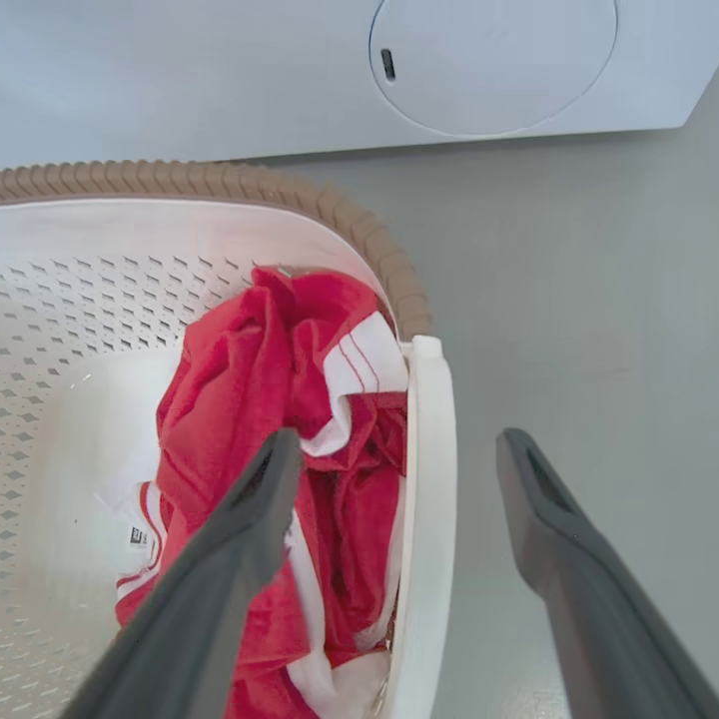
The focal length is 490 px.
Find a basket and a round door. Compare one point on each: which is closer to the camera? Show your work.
Basket: at (0, 300), depth ≈ 25.0 cm
Round door: at (495, 61), depth ≈ 21.0 cm
Depths: 21.0 < 25.0
Closer: round door
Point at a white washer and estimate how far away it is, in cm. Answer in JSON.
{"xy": [201, 70], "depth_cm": 22.6}
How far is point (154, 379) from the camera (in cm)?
30.4
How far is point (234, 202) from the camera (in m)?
0.165
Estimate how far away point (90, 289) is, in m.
0.247
